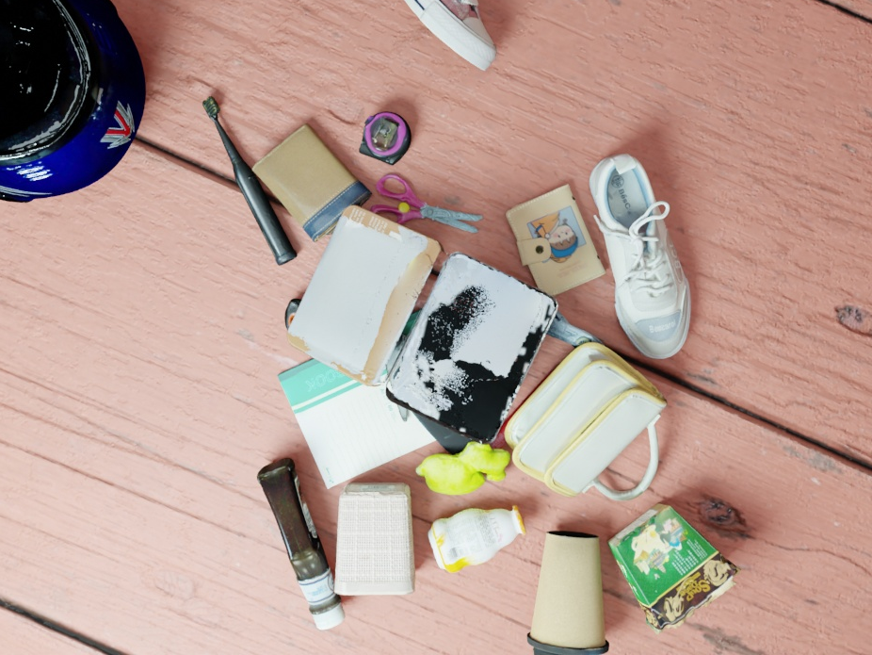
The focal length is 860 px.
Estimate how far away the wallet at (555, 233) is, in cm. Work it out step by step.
Opposite edges: (534, 198), (573, 288)
Real size parallel to the image plane ≈ 11.5 cm
Size in the image = √((573 − 534)² + (288 − 198)²) = 98 px
Distance from the camera = focal length × real size ÷ size in the image = 860 × 11.5 ÷ 98 = 100.9 cm
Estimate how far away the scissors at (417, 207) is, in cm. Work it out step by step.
Opposite edges: (376, 189), (477, 230)
Real size parallel to the image plane ≈ 12.8 cm
Size in the image = √((477 − 376)² + (230 − 189)²) = 109 px
Distance from the camera = focal length × real size ÷ size in the image = 860 × 12.8 ÷ 109 = 101.0 cm
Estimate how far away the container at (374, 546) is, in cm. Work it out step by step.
Opposite edges: (374, 483), (374, 595)
Real size parallel to the image plane ≈ 12.8 cm
Size in the image = 595 − 483 = 112 px
Distance from the camera = focal length × real size ÷ size in the image = 860 × 12.8 ÷ 112 = 98.3 cm
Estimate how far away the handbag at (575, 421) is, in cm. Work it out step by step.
Opposite edges: (642, 375), (549, 488)
Real size parallel to the image plane ≈ 16.6 cm
Size in the image = √((642 − 549)² + (488 − 375)²) = 146 px
Distance from the camera = focal length × real size ÷ size in the image = 860 × 16.6 ÷ 146 = 97.8 cm
